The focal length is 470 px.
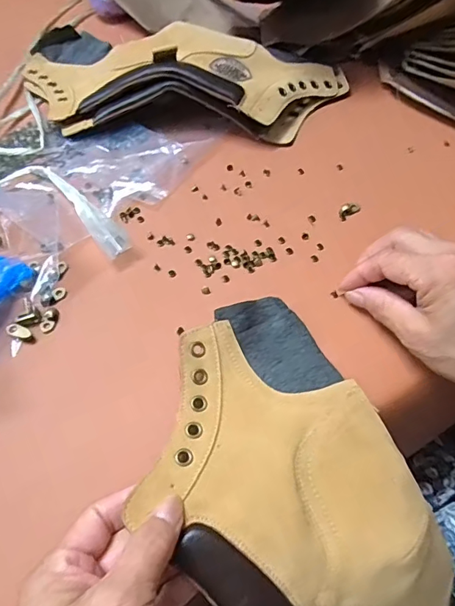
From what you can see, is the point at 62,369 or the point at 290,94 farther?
the point at 290,94

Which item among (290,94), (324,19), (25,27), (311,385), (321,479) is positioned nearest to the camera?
(321,479)

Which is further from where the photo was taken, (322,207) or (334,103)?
(334,103)

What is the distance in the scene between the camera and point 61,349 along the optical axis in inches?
12.42

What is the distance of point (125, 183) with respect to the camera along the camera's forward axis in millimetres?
389

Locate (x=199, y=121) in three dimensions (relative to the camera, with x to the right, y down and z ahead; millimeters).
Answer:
(-27, -171, 441)

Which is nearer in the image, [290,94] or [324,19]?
[290,94]

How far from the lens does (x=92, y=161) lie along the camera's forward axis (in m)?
0.41

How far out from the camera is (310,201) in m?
0.39

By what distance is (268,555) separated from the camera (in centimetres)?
23.1

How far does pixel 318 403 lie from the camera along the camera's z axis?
27.5cm

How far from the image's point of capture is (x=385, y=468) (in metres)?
0.26

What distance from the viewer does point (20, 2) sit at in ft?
2.26

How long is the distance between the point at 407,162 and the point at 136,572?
0.37 m

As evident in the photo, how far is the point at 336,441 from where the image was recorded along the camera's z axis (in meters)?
0.27

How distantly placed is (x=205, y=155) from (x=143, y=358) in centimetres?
19.2

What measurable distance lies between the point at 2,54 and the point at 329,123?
541 millimetres

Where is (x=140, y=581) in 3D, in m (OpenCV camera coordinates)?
(-0.036, 0.114, 0.191)

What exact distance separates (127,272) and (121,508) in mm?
167

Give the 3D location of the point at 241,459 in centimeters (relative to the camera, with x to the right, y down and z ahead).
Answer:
(0.8, 8.4, 25.0)

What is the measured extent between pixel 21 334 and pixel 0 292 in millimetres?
38

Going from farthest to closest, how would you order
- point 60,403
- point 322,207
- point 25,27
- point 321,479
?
point 25,27
point 322,207
point 60,403
point 321,479

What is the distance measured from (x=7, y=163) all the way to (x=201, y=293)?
225mm
